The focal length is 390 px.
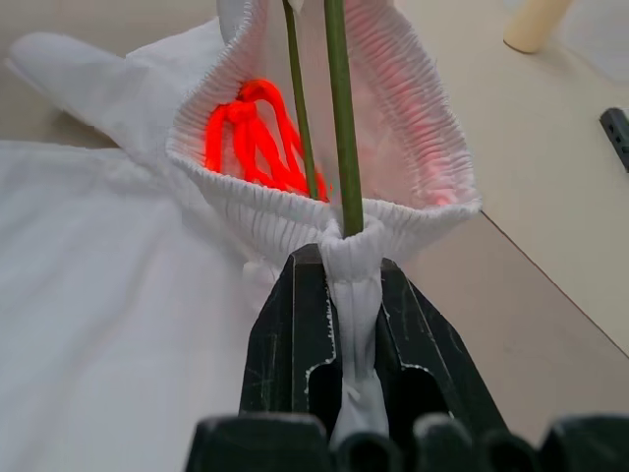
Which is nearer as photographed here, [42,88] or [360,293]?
[360,293]

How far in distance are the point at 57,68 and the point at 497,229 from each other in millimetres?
351

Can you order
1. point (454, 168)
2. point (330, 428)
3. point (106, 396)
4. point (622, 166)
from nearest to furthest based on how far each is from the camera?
point (330, 428)
point (454, 168)
point (106, 396)
point (622, 166)

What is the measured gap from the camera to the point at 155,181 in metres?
0.263

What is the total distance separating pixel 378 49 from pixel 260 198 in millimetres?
69

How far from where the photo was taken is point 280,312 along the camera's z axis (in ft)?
0.221

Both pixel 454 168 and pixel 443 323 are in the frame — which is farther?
pixel 454 168

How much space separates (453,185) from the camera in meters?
0.127

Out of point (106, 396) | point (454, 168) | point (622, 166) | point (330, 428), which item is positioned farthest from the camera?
point (622, 166)

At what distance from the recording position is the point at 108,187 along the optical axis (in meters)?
0.259

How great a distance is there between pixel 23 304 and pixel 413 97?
224 mm

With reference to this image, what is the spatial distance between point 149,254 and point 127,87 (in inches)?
4.40

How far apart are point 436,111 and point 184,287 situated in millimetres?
173

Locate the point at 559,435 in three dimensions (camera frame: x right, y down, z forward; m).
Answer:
(0.032, 0.025, 0.049)

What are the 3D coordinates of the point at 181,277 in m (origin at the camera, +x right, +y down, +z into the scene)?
(-0.077, 0.026, 0.237)

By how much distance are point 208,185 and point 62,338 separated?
0.161m

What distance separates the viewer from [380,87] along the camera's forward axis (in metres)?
0.132

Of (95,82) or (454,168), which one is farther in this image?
(95,82)

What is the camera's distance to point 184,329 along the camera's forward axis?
219 mm

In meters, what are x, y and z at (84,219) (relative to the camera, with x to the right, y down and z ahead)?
(-0.144, -0.009, 0.249)

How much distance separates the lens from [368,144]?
139mm

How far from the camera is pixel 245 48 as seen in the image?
4.98 inches

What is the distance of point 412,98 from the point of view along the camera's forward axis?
0.131 meters
